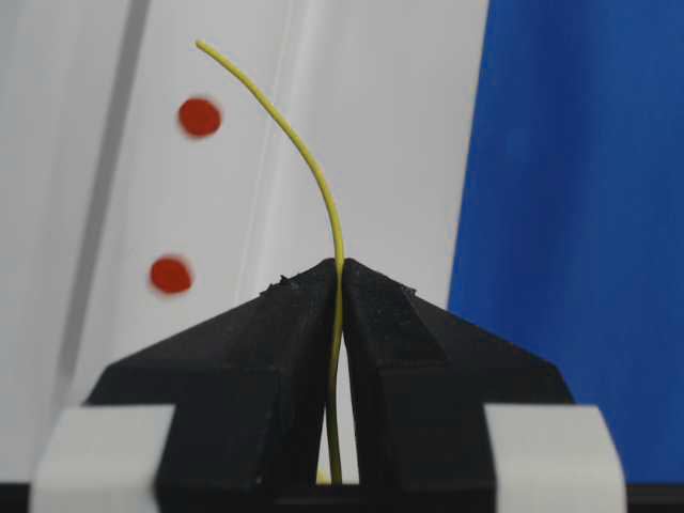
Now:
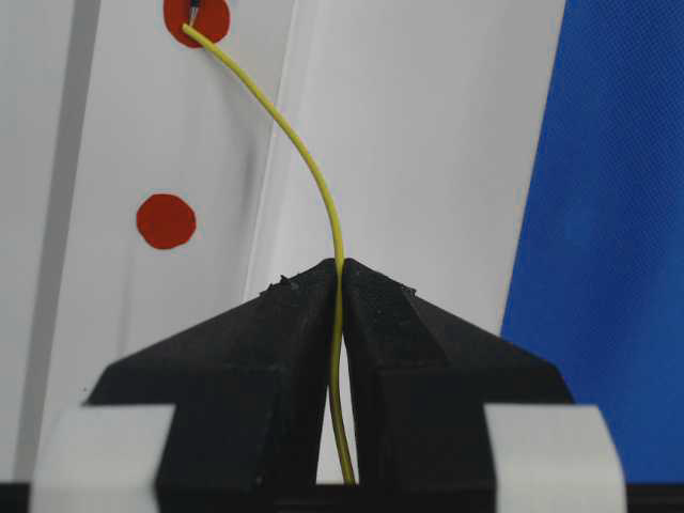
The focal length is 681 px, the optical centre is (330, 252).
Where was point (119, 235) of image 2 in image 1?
[162, 129]
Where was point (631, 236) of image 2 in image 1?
[554, 149]
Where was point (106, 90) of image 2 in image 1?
[157, 25]
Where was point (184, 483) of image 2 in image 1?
on the gripper
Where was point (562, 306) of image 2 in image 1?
[505, 204]
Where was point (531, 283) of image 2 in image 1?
[480, 186]
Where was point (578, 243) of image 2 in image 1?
[514, 155]
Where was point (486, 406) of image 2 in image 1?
on the gripper
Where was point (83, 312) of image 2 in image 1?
[133, 187]
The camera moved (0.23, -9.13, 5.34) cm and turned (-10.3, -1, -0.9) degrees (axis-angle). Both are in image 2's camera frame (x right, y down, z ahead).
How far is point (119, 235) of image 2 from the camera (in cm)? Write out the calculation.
Same point in image 1: (162, 129)
Lens distortion: small
Corrected for the turn = (162, 129) rotated by (10.3, 1, 0.9) degrees = (169, -5)
Parallax in y = -5 - 235 = -240 px
Pixels from centre = -5 - 252 = -257 px
Depth = (focal length × move down - pixels from centre × move ahead) / parallax = (681 × (-9.13) - (-257) × 5.34) / (-240) = (-6217.53 - (-1372.38)) / (-240) = -4845.15 / (-240) = 20.2 cm
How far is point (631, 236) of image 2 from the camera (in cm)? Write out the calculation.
Same point in image 1: (554, 149)
Lens distortion: small
Corrected for the turn = (554, 149) rotated by (10.3, 1, 0.9) degrees = (580, 22)
Parallax in y = 22 - 236 = -214 px
Pixels from centre = 22 - 252 = -230 px
Depth = (focal length × move down - pixels from centre × move ahead) / parallax = (681 × (-9.13) - (-230) × 5.34) / (-214) = (-6217.53 - (-1228.2)) / (-214) = -4989.33 / (-214) = 23.3 cm
